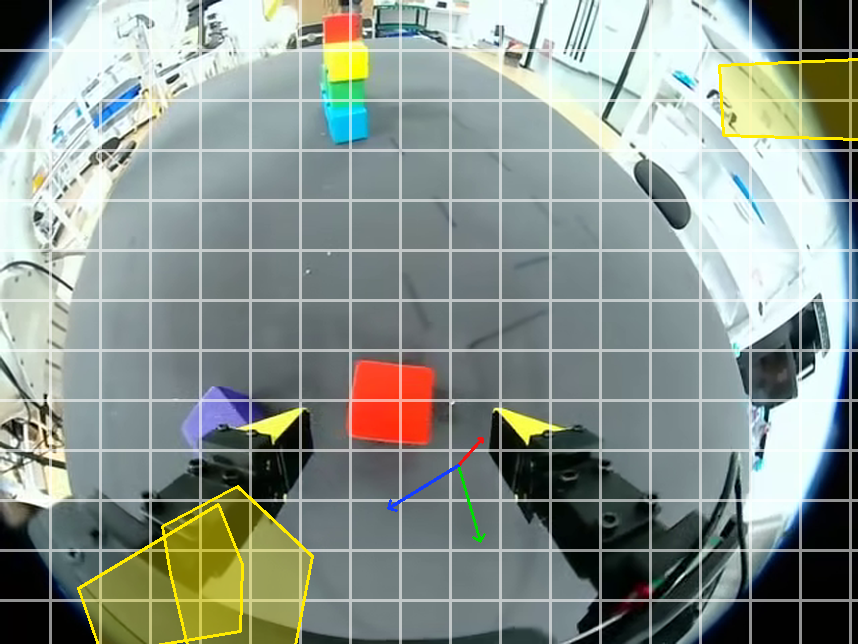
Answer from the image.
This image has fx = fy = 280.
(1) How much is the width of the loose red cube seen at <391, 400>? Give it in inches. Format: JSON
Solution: {"estimate_in": 1.3}
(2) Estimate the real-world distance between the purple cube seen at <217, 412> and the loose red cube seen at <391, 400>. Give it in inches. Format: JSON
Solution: {"estimate_in": 2.9}
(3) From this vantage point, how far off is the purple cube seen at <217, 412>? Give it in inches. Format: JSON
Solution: {"estimate_in": 3.6}
